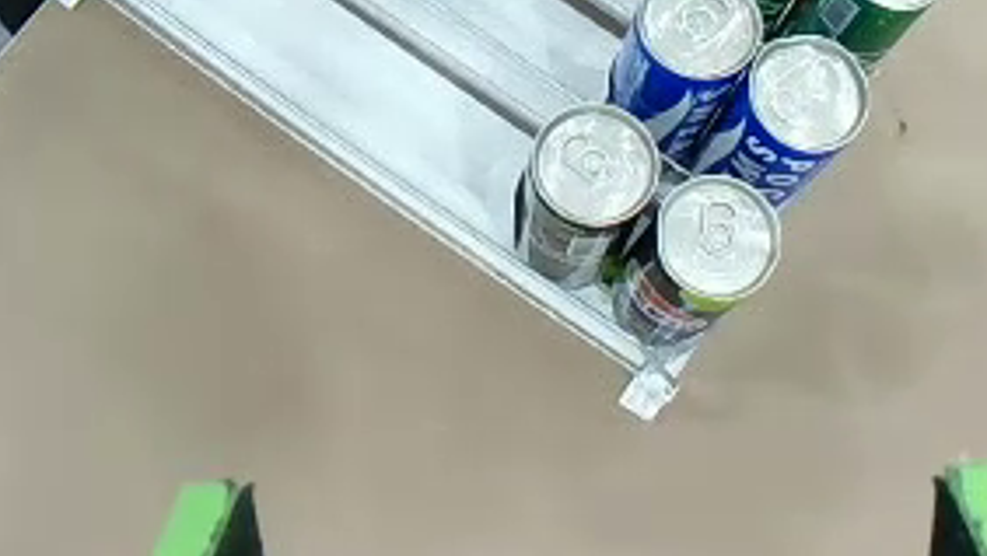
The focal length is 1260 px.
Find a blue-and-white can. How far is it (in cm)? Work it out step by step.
Position in the image: (691, 40)
Endpoints: (632, 25), (734, 87)
Apparent size = √((734 − 632)² + (87 − 25)²) = 119 px
Actual size ≈ 4.8 cm
Distance from the camera = focal length × actual size ÷ apparent size = 1260 × 4.8 ÷ 119 = 50.8 cm
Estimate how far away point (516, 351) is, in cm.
59.5
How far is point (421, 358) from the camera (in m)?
0.59
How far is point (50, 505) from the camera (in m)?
0.53
